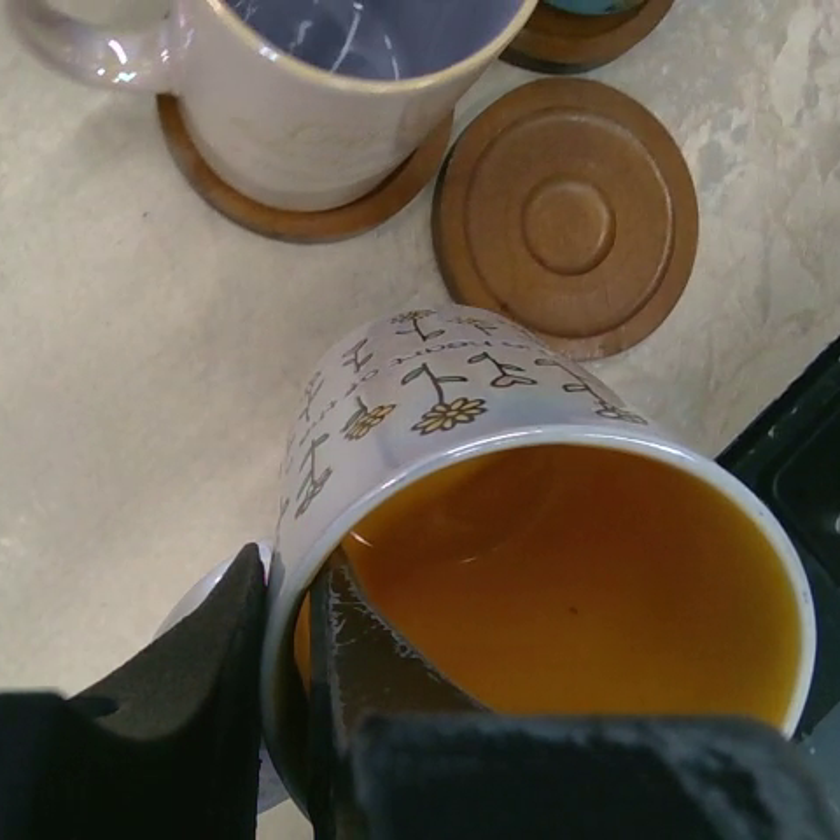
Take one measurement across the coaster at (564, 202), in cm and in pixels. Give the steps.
True span: about 10.9 cm
Edges: (450, 153), (690, 271)
Apparent span = sqrt((690 - 450)^2 + (271 - 153)^2) = 267 px
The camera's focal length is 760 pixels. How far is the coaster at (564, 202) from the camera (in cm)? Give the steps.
Depth = focal length * true span / apparent span = 760 * 10.9 / 267 = 31.0 cm
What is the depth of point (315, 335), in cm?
28.6
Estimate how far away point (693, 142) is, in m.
0.311
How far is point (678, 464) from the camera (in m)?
0.108
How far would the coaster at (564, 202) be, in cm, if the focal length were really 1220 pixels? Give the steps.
Depth = focal length * true span / apparent span = 1220 * 10.9 / 267 = 49.8 cm
